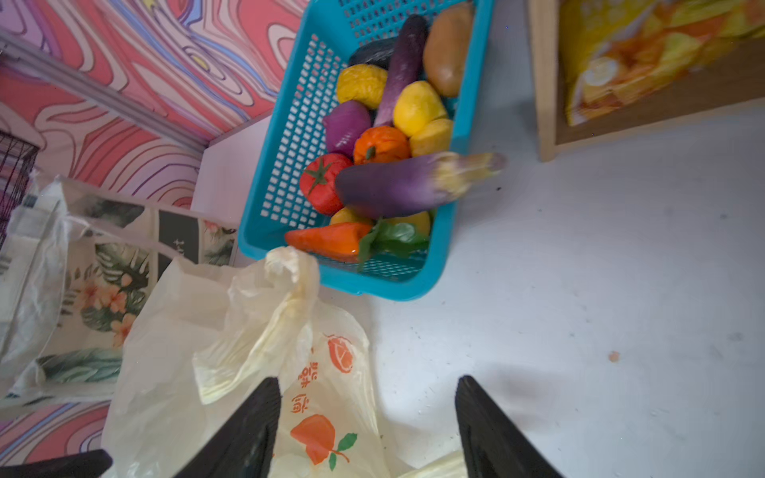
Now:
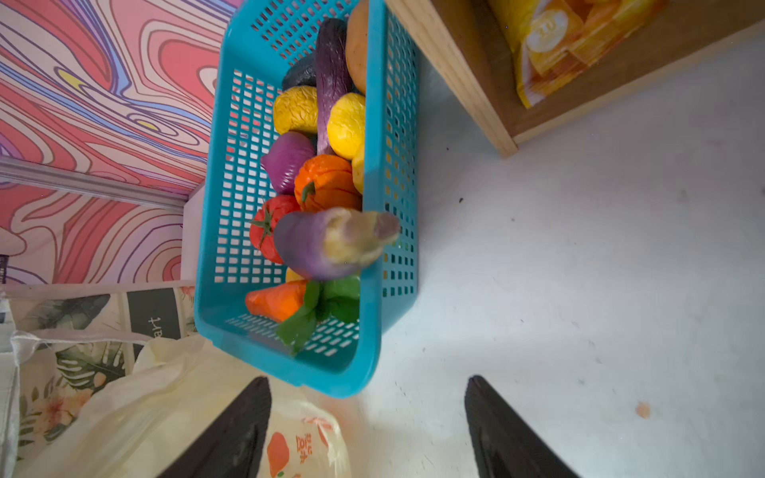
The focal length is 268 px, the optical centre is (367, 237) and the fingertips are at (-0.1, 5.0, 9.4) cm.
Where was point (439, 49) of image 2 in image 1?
[544, 58]
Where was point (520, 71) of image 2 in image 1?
[572, 97]
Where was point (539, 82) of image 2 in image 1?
[585, 108]
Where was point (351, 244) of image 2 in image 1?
[461, 174]
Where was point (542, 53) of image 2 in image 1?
[592, 87]
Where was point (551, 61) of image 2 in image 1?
[597, 94]
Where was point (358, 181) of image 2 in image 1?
[423, 151]
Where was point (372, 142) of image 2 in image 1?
[464, 116]
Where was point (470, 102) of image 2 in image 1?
[542, 106]
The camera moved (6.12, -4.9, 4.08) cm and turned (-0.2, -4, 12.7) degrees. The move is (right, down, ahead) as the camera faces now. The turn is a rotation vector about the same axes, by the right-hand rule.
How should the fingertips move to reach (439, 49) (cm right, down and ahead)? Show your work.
Same point in image 1: (544, 58)
Lens distortion: small
Corrected for the turn = (544, 58) rotated by (0.2, 4, -12.7) degrees = (526, 10)
Shift in x = 526 − 439 = 87 px
Pixels from centre = 526 − 367 = 159 px
Depth = (focal length × move right − pixels from centre × move ahead) / shift = (268 × 6.12 − 159 × 4.08) / 87 = (1640.16 − 648.72) / 87 = 991.44 / 87 = 11.4 cm
Right of the camera ≈ 3.1 cm
Down from the camera ≈ -7.5 cm
Offset = (right, down, depth) − fingertips = (3.1, -7.5, 11.4) − (-0.1, 5.0, 9.4) = (3.2, -12.5, 2.0) cm
Between the fingers? no
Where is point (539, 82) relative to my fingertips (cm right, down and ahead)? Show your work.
Same point in image 1: (585, 108)
Lens distortion: small, but non-square pixels can throw off triangulation
Estimated depth ≈ 16.9 cm
Right of the camera ≈ 10.9 cm
Down from the camera ≈ -9.2 cm
Offset = (right, down, depth) − fingertips = (10.9, -9.2, 16.9) − (-0.1, 5.0, 9.4) = (11.0, -14.2, 7.5) cm
Between the fingers? no
